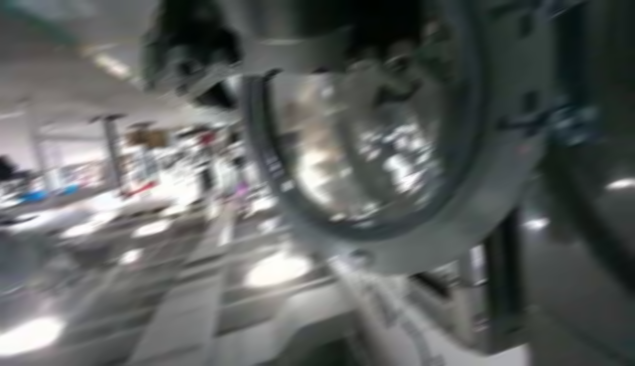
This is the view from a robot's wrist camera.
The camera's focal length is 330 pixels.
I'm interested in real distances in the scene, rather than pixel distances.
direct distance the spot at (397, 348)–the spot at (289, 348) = 187 cm
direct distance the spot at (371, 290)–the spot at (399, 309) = 83 cm
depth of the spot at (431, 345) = 274 cm
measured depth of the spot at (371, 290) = 412 cm
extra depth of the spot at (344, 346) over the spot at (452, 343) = 268 cm
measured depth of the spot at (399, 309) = 331 cm
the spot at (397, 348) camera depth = 359 cm
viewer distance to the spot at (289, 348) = 480 cm
